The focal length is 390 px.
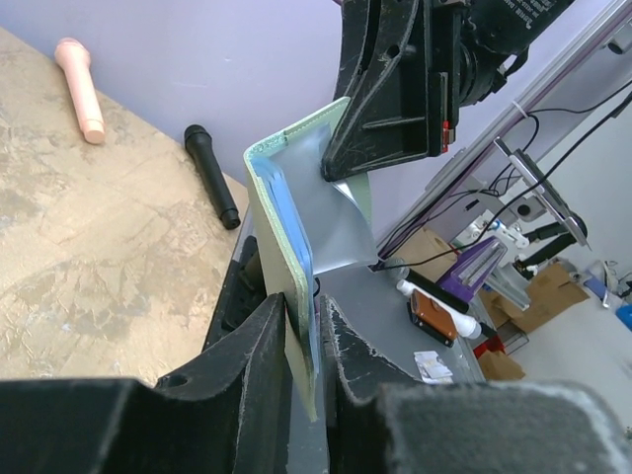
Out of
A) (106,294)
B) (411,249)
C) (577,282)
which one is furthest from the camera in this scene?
(577,282)

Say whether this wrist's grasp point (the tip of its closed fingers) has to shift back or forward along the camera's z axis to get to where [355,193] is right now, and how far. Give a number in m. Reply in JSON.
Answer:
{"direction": "forward", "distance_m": 0.069}

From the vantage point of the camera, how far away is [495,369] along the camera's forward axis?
244.4 centimetres

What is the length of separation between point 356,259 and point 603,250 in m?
3.056

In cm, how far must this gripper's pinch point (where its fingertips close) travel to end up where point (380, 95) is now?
13.3

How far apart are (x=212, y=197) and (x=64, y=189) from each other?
21.7 cm

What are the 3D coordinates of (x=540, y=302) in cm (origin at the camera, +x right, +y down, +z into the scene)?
(151.4, 43.3, 264.8)

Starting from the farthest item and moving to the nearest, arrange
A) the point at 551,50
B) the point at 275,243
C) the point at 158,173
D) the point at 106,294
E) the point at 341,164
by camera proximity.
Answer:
the point at 551,50 > the point at 158,173 > the point at 106,294 > the point at 341,164 > the point at 275,243

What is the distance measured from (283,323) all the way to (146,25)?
0.676 metres

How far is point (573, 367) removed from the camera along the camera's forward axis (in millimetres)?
2402

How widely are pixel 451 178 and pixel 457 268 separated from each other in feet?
0.899

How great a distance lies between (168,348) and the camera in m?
0.386

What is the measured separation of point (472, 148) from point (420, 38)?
1.806 feet

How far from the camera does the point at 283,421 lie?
402 mm

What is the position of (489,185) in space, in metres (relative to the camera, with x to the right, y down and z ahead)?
(0.349, -0.115, 0.800)

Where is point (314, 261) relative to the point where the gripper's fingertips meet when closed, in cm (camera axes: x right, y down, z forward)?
(0.4, -1.3, 6.8)

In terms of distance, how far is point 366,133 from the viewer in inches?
8.44

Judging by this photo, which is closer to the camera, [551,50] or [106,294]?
[106,294]

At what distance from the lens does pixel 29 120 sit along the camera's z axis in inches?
19.23

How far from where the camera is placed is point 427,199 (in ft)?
2.543

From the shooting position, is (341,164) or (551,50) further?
(551,50)

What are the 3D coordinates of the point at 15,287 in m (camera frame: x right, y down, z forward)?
(-0.267, 0.041, 0.330)

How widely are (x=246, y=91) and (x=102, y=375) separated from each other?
0.525 meters

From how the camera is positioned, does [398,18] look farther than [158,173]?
No

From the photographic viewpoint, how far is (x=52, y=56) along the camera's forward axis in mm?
630

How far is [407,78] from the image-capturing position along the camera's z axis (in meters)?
0.230

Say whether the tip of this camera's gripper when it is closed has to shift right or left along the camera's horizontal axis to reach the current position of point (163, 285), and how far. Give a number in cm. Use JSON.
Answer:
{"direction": "left", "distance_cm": 17.4}
